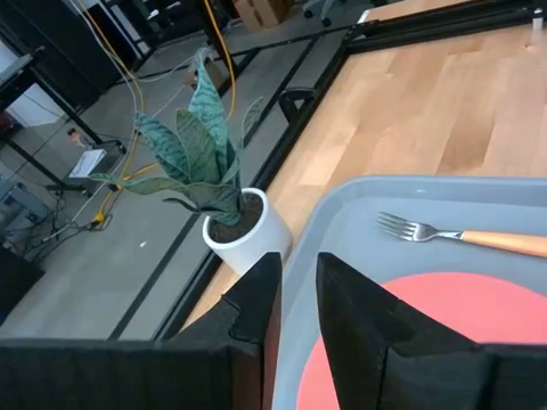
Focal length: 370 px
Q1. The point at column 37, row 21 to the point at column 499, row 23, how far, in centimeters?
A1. 396.9

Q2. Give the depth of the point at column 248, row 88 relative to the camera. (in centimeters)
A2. 301.6

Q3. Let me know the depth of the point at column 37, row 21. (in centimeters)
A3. 331.0

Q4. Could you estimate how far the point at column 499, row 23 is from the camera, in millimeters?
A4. 602

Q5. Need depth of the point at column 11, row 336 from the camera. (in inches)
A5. 84.0

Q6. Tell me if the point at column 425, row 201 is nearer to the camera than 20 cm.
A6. No.

